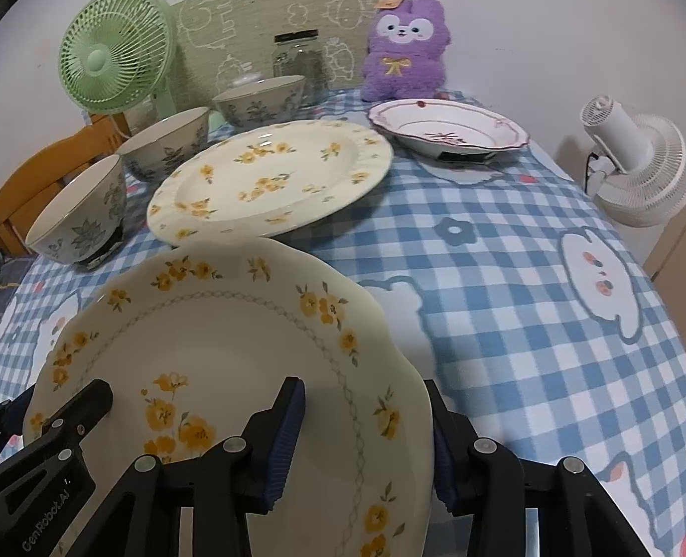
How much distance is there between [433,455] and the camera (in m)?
0.08

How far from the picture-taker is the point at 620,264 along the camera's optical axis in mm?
169

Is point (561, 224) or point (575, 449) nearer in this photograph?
point (575, 449)

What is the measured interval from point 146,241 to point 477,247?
0.27m

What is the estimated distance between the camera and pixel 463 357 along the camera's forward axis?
5.42 inches

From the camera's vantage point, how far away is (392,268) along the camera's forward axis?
0.18m

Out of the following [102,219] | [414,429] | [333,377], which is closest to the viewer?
[414,429]

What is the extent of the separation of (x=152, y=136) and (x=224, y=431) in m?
0.38

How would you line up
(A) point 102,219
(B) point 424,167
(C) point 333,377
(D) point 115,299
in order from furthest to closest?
(B) point 424,167 > (A) point 102,219 > (D) point 115,299 > (C) point 333,377

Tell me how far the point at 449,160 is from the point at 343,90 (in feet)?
1.16

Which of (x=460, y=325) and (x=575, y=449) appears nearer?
(x=575, y=449)

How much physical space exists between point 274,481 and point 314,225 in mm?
175

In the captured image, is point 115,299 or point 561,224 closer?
point 115,299

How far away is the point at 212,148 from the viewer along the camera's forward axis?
0.28 m

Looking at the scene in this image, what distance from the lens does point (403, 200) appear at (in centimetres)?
22.9

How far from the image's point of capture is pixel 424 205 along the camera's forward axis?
22.4cm

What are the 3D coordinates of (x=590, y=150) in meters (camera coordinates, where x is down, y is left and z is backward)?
(-0.354, -0.624, -0.548)

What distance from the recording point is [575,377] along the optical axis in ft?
0.39

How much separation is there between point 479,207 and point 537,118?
0.55 m

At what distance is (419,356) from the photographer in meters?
0.14

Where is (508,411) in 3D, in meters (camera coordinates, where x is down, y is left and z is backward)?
(0.059, -0.075, -0.115)

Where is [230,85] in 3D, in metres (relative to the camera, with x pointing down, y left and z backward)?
(-0.388, 0.224, -0.493)

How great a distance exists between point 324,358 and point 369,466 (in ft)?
0.16
